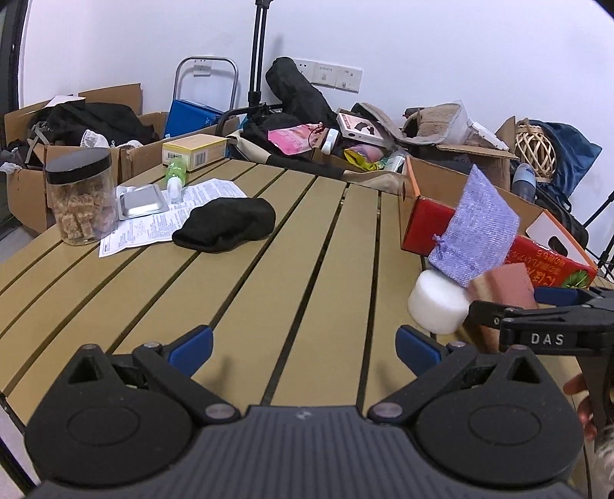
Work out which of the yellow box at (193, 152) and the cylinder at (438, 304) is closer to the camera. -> the cylinder
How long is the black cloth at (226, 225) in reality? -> about 11.7 cm
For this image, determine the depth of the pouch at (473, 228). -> about 25.5 cm
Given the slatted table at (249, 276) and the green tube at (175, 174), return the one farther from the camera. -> the green tube
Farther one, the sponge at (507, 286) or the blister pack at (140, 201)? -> the blister pack
